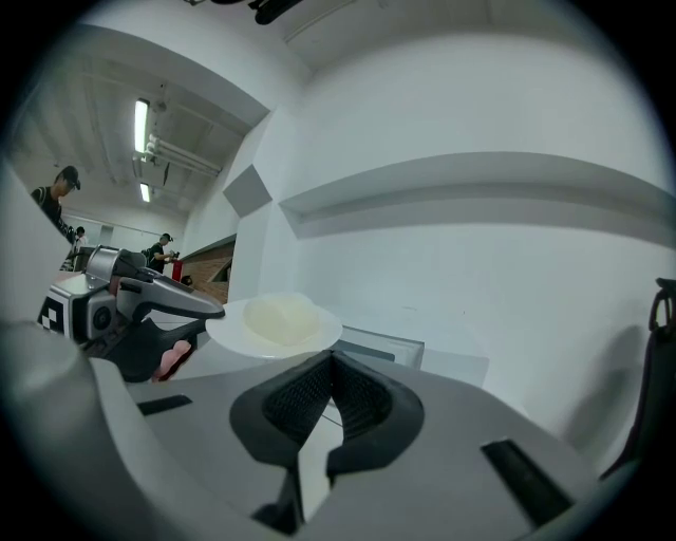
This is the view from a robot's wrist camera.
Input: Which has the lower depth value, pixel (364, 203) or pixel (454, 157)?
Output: pixel (454, 157)
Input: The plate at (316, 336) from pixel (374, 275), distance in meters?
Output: 0.449 m
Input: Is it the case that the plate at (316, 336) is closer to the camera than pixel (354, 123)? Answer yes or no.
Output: yes
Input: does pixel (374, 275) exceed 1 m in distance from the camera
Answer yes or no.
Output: no
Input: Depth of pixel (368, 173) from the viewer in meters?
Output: 0.491 m
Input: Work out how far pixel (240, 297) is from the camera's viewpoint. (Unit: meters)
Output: 0.778 m
